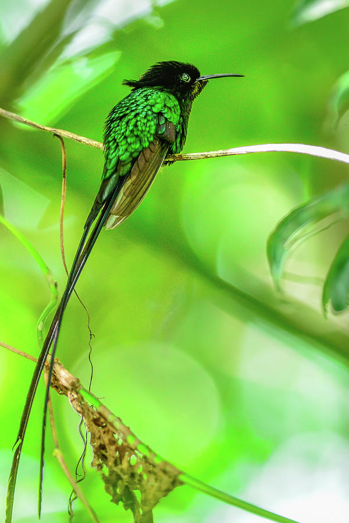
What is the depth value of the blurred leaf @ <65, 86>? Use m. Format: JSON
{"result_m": 0.37}

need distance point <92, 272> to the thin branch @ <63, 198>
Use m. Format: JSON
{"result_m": 0.05}

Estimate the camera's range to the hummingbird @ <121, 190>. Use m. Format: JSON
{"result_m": 0.30}

